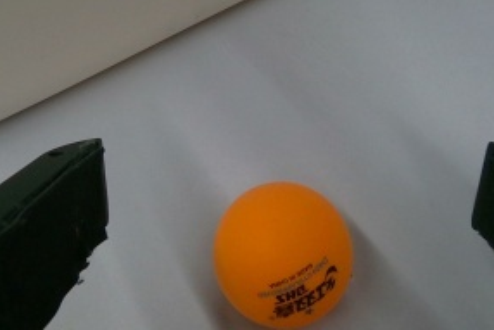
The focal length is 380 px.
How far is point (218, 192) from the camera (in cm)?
14.2
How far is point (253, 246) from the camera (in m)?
0.096
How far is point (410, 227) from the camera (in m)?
0.132
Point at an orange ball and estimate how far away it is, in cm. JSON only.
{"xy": [284, 253], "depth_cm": 9.3}
